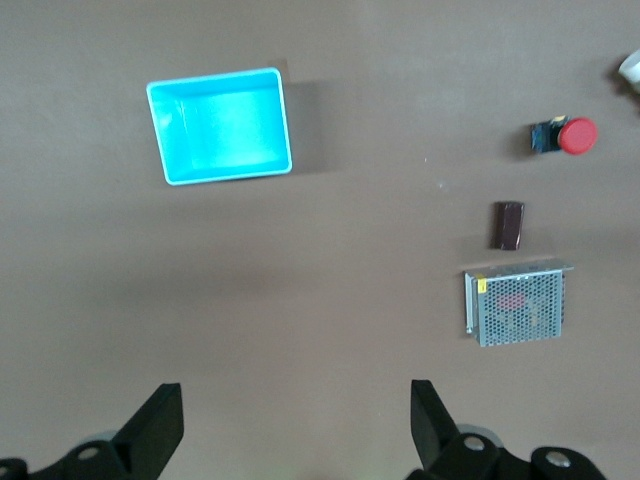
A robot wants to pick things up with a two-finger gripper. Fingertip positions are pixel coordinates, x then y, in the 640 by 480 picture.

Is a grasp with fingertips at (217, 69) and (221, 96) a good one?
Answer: Yes

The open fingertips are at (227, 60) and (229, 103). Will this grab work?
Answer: Yes

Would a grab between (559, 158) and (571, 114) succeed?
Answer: Yes

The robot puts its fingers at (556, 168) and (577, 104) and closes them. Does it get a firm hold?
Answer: Yes

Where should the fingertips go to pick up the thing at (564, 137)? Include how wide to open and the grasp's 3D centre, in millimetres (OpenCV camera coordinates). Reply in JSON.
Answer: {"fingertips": [[558, 161], [566, 109]], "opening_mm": 57, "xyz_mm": [272, -123, 437]}

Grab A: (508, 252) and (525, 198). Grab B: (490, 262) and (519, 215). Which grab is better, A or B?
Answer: A

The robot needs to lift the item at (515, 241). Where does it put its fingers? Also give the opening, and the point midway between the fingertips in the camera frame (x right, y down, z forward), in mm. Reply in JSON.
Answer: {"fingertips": [[490, 224], [523, 224]], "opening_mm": 44, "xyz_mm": [241, -26, 506]}

